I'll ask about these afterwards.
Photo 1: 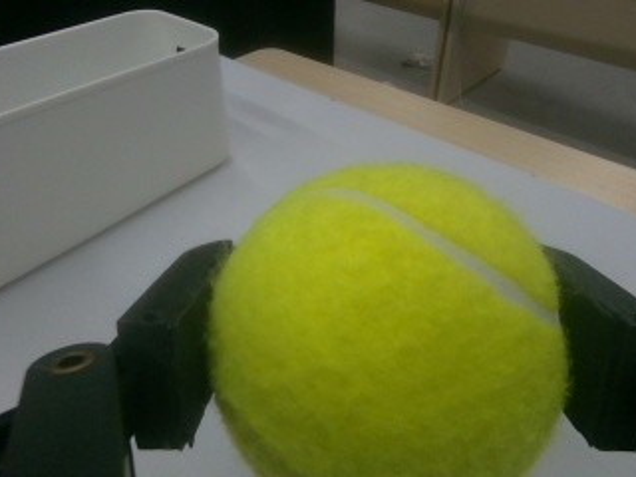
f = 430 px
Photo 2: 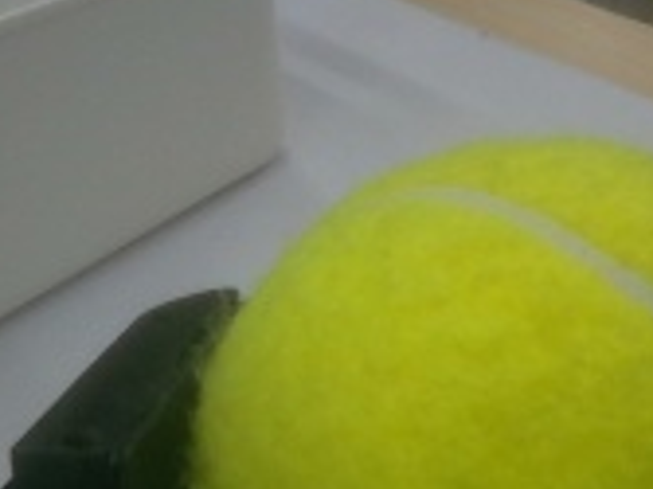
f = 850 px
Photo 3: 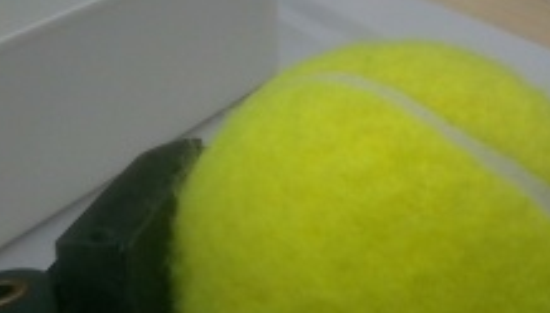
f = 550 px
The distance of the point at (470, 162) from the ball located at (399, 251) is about 1.3 centimetres.
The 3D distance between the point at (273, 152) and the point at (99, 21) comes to 18.9 centimetres.
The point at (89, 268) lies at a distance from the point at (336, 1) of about 35.4 centimetres.
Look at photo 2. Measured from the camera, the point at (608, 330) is 6.1 centimetres away.
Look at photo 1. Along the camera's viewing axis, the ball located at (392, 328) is 6.2 centimetres out.
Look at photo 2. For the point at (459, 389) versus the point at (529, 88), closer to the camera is the point at (459, 389).
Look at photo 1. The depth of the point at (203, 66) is 28.8 centimetres.
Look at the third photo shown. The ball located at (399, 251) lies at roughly 6.1 centimetres from the camera.
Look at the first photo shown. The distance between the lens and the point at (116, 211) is 28.9 centimetres.
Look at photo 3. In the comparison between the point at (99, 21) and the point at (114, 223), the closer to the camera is the point at (114, 223).
